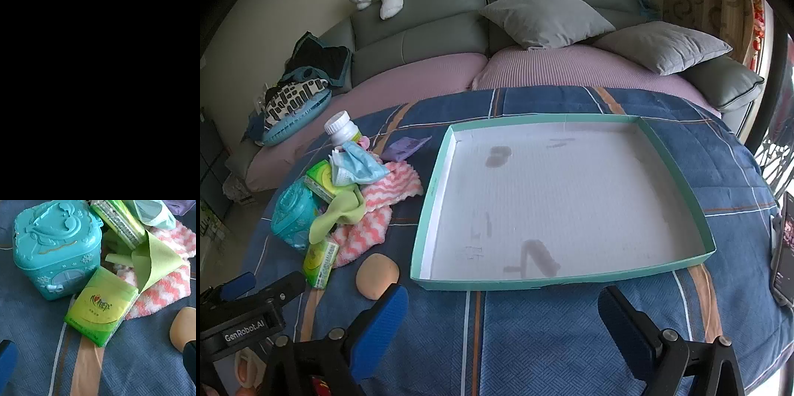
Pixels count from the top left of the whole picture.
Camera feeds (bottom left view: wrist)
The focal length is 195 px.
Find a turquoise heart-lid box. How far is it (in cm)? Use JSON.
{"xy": [55, 243], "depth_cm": 15.5}
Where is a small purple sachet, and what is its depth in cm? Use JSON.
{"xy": [174, 202], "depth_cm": 26.2}
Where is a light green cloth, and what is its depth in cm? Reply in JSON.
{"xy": [158, 263], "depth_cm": 14.9}
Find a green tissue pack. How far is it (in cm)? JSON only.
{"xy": [102, 305], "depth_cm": 17.5}
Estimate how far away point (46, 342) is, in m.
0.19
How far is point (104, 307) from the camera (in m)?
0.17
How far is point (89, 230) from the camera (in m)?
0.16
